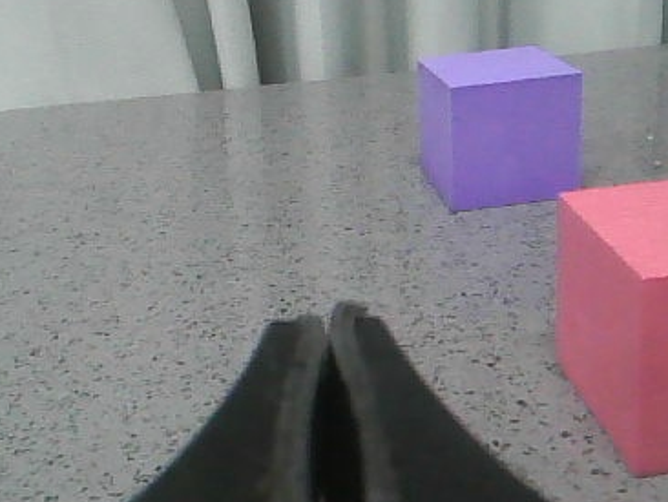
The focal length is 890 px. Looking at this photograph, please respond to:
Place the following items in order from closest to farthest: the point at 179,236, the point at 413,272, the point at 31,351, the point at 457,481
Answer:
the point at 457,481
the point at 31,351
the point at 413,272
the point at 179,236

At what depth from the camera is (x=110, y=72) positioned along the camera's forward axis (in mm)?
635

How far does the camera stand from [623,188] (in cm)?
27.3

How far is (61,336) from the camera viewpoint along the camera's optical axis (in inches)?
13.21

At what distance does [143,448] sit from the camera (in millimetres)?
272

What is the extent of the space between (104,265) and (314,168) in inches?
5.43

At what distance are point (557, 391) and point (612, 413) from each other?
0.028 metres

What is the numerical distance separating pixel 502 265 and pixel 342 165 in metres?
0.147

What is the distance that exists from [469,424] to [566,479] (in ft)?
0.140

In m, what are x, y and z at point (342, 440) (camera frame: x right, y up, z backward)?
(0.001, -0.021, -0.100)

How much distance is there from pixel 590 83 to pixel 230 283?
0.336 m

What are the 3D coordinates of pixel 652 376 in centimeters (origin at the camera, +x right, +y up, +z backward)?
(8.2, -3.2, -23.6)

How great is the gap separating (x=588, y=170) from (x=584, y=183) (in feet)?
0.056

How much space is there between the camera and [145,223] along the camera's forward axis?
42.7cm

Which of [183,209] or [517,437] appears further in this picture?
[183,209]

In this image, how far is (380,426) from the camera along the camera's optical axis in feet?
0.293

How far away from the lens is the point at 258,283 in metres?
0.362

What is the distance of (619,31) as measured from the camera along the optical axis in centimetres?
66.6

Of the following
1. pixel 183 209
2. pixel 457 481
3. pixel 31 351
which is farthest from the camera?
pixel 183 209

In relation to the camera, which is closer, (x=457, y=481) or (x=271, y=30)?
(x=457, y=481)

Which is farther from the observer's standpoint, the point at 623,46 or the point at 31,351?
the point at 623,46

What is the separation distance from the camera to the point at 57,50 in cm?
62.5

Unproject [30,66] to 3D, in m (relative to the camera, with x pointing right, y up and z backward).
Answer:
(-0.217, 0.131, -0.628)
